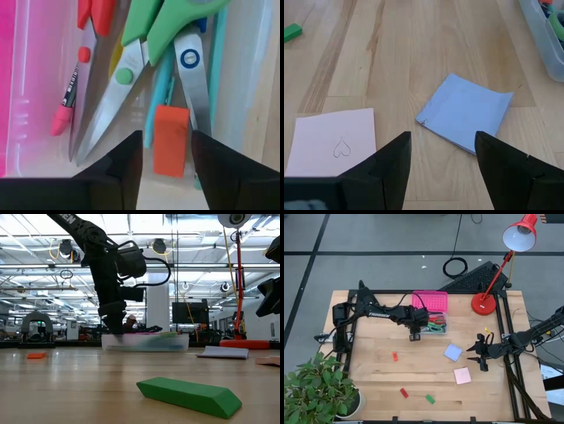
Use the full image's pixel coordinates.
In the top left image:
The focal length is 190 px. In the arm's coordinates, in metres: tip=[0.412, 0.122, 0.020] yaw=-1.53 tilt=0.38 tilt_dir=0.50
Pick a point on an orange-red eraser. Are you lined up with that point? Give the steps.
Orange-red eraser: at (171, 140)
Spot straight below the gripper: (169, 138)
Offset right in the picture ~ 0.001 m
Offset up in the picture ~ -0.001 m
Picture right, in the arm's axes = (cos(yaw), sin(yaw)) = (cos(-1.53), sin(-1.53)) = (0.041, -0.999)
Picture up, in the arm's axes = (-sin(yaw), cos(yaw)) = (0.999, 0.041)
Move = offset right * picture right + offset up * picture up = 0.001 * (0.041, -0.999) + (-0.001) * (0.999, 0.041) = (-0.001, -0.001) m
New position = tip + move = (0.412, 0.122) + (-0.001, -0.001) = (0.411, 0.121) m
Length of the move = sqrt((-0.001)**2 + (-0.001)**2) = 0.001 m
Lined up (within 0.02 m)? 0.001 < 0.02, so yes
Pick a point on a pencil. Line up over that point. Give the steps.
Pencil: at (67, 99)
Spot straight below the gripper: (169, 138)
Offset right in the picture ~ -0.071 m
Offset up in the picture ~ 0.024 m
Picture right, in the arm's axes = (cos(yaw), sin(yaw)) = (cos(-1.53), sin(-1.53)) = (0.041, -0.999)
Picture up, in the arm's axes = (-sin(yaw), cos(yaw)) = (0.999, 0.041)
Move = offset right * picture right + offset up * picture up = -0.071 * (0.041, -0.999) + 0.024 * (0.999, 0.041) = (0.021, 0.072) m
New position = tip + move = (0.412, 0.122) + (0.021, 0.072) = (0.433, 0.194) m
Length of the move = sqrt(0.021**2 + 0.072**2) = 0.075 m
Lined up before the move (within 0.02 m)? 0.075 >= 0.02, so no
